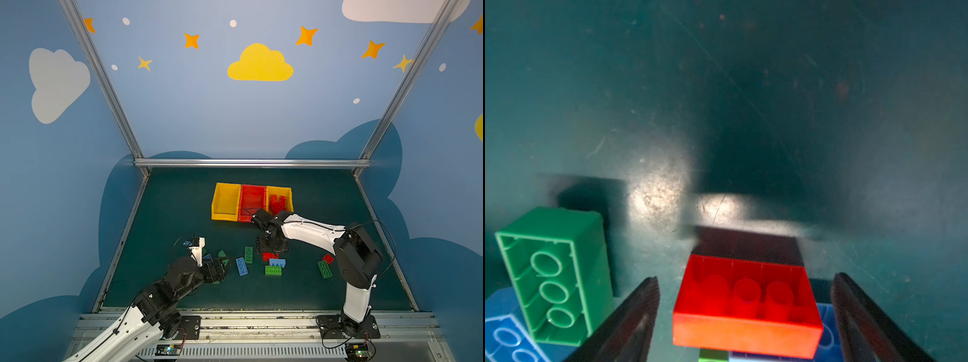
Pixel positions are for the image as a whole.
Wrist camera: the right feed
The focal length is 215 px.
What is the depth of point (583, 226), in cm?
9.5
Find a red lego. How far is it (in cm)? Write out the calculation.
Position in the image: (746, 306)
Edge pixels: (677, 298), (818, 313)
Size in the image = √((818 − 677)² + (313 − 298)²) = 142 px
Physical size ≈ 6.3 cm
Distance = focal length × physical size ÷ size in the image = 215 × 6.3 ÷ 142 = 9.5 cm
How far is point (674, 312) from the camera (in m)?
0.09
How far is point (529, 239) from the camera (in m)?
0.10
